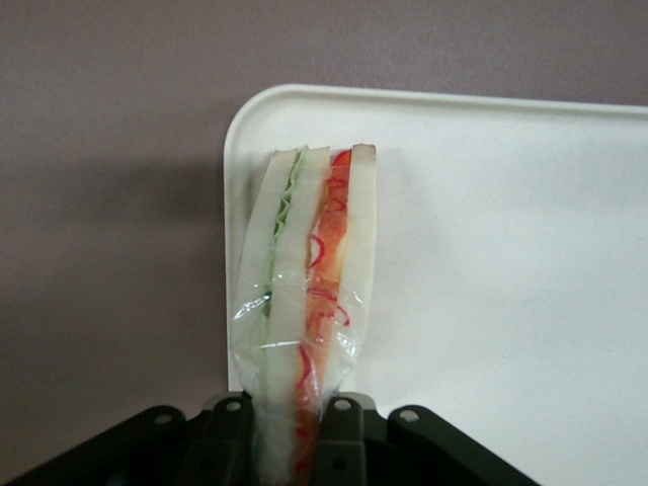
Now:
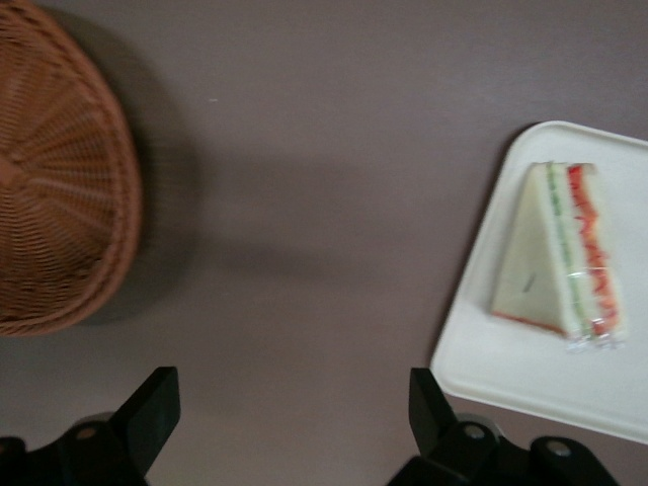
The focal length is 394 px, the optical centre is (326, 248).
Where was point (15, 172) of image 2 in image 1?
out of view
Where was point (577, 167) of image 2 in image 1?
[345, 154]
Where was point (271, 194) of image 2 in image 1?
out of view
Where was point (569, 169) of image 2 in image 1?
[332, 159]
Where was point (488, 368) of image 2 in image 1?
hidden
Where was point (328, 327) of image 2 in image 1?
hidden
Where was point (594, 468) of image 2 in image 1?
on the gripper
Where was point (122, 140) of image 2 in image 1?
out of view
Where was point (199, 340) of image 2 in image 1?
out of view
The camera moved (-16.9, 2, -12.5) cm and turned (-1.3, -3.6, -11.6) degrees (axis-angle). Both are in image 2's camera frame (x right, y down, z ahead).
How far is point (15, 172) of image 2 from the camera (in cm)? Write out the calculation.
Same point in image 1: out of view, so can't triangulate
Depth ≈ 35.1 cm
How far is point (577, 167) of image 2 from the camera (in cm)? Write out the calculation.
Same point in image 1: (345, 154)
Lens distortion: small
Without the rotation = (345, 154) rotated by (1.3, 3.6, 11.6) degrees = (390, 152)
Parallax in x = 390 - 577 = -187 px
Pixels from centre = 390 - 326 = 64 px
Depth = (focal length × move right - pixels from centre × move ahead) / parallax = (394 × (-16.9) - 64 × (-12.5)) / (-187) = (-6658.6 - (-800)) / (-187) = -5858.6 / (-187) = 31.3 cm
